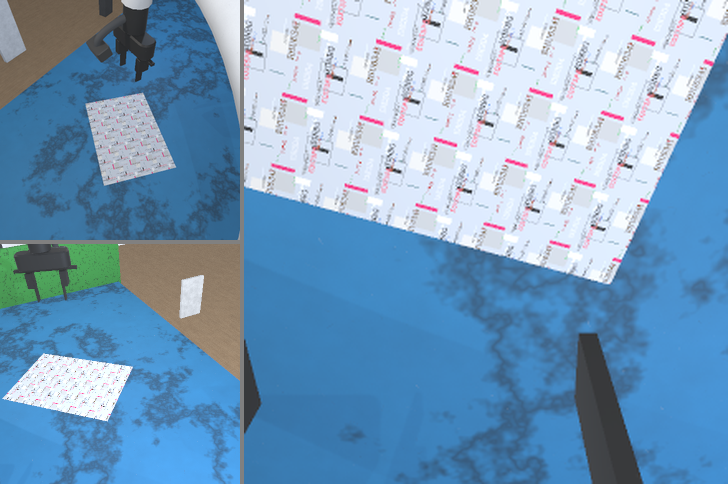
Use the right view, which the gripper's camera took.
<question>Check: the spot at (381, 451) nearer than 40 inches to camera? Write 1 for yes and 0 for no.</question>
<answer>1</answer>
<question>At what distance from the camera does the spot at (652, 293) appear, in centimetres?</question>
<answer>Somewhere near 37.5 centimetres.</answer>
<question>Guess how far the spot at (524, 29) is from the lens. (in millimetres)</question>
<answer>Depth: 283 millimetres.</answer>
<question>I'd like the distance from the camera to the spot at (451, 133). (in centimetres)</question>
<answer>Its depth is about 31.5 centimetres.</answer>
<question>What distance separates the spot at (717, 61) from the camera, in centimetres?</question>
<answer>29.2 centimetres or so.</answer>
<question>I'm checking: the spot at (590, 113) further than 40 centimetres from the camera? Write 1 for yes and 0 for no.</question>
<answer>0</answer>
